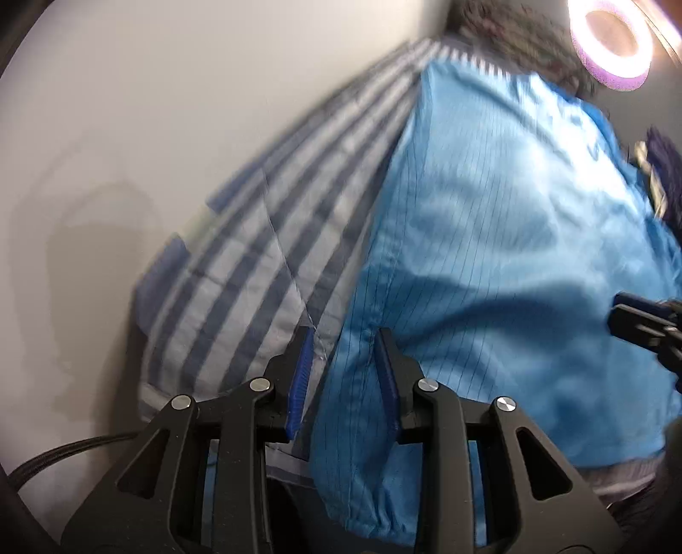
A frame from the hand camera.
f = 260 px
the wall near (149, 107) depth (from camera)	10 centimeters
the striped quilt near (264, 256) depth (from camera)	14 centimeters
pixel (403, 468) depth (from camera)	9 centimeters
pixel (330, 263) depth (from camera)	15 centimeters
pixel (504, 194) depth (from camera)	17 centimeters
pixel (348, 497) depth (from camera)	9 centimeters
